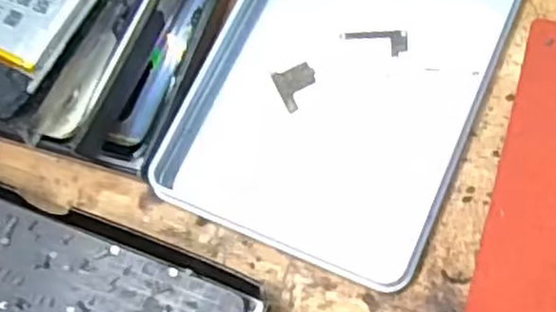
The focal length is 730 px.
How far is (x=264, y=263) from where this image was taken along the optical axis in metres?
0.270

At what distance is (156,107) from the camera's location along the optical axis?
0.290 metres

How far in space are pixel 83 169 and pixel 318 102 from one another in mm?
94

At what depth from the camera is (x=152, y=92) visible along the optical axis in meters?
0.288

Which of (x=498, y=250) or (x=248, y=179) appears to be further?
(x=248, y=179)

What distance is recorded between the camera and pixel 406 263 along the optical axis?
0.247 meters

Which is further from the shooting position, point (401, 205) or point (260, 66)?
point (260, 66)

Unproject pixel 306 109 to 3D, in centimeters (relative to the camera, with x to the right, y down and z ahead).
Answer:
(1.1, -1.8, 27.9)

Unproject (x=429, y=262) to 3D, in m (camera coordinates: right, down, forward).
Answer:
(0.054, 0.038, 0.257)

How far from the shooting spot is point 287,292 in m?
0.265

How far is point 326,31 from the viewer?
0.287 metres

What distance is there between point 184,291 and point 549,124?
142 millimetres

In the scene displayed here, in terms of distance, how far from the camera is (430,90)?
267 mm

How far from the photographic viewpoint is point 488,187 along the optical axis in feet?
0.850

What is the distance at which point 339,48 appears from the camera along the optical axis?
28.4 centimetres

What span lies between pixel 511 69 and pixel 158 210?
143 mm

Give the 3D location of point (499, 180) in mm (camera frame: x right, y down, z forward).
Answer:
(80, 9, 256)

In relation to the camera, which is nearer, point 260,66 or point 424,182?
point 424,182

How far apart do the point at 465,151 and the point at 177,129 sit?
0.106 meters

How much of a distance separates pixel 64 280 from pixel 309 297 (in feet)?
0.275

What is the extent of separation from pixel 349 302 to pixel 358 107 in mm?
71
